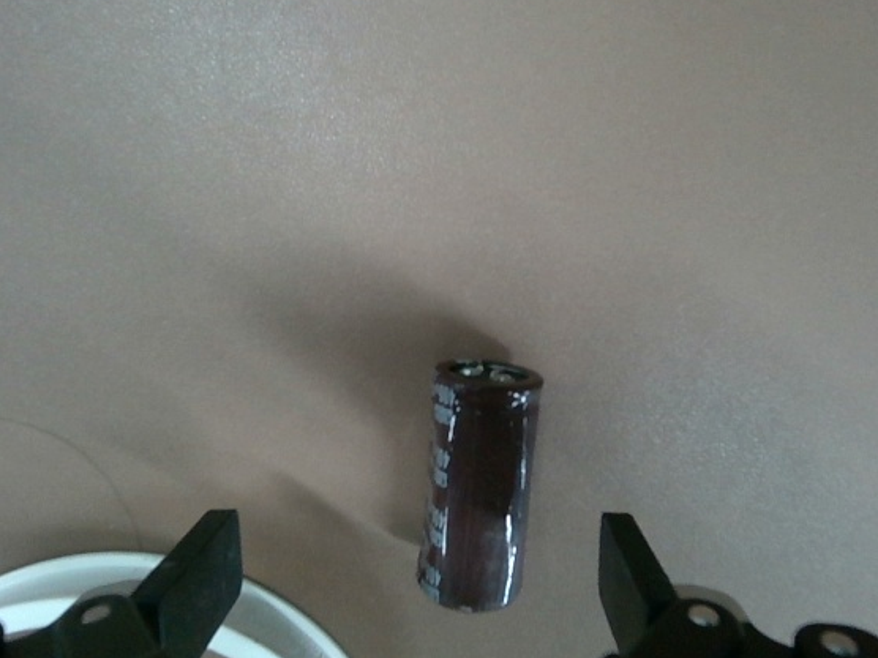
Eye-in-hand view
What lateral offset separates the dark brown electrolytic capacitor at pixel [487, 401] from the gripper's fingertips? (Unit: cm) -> Right 1.7 centimetres.
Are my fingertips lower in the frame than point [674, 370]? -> Yes.
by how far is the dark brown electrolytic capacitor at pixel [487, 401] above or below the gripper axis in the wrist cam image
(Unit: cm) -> Up 4.2 centimetres.
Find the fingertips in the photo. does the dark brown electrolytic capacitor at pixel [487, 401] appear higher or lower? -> Higher.
